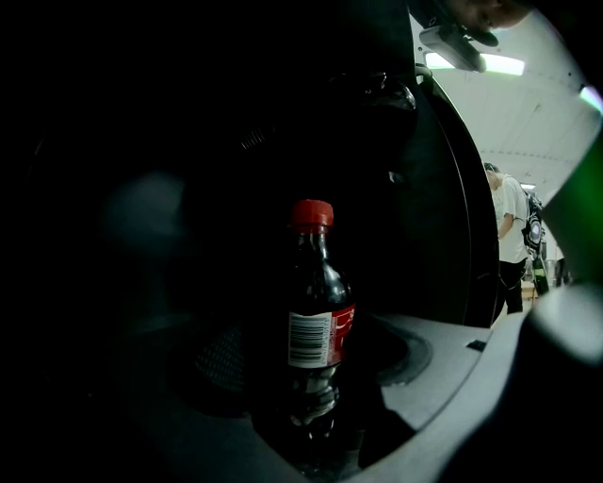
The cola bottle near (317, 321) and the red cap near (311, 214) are 59 millimetres apart.
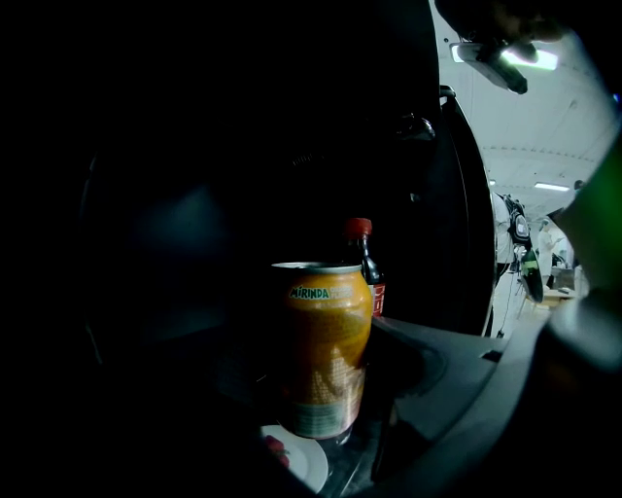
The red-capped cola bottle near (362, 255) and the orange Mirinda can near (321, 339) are 95 millimetres apart.
